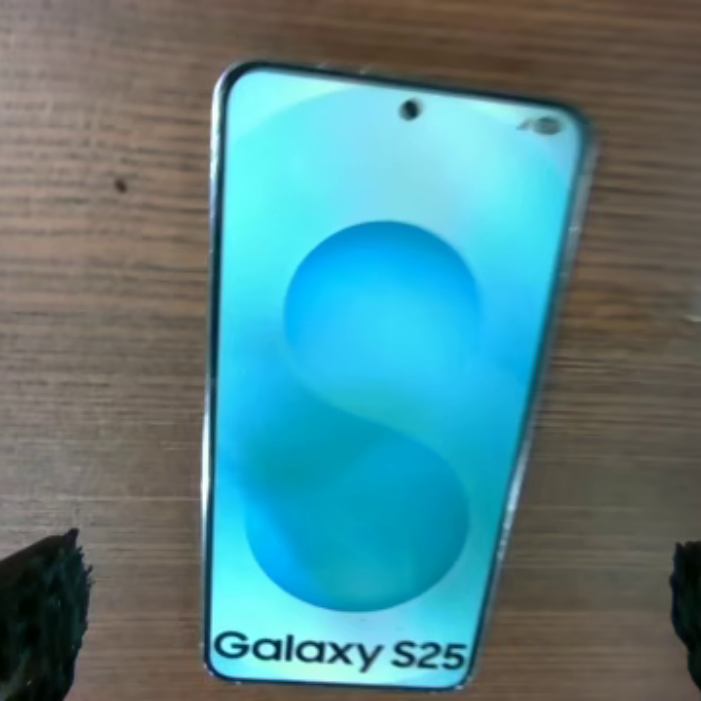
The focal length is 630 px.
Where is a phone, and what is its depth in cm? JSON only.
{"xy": [398, 195], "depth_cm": 12.2}
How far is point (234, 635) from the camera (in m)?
0.155
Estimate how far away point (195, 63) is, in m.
0.118
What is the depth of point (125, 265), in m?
0.130
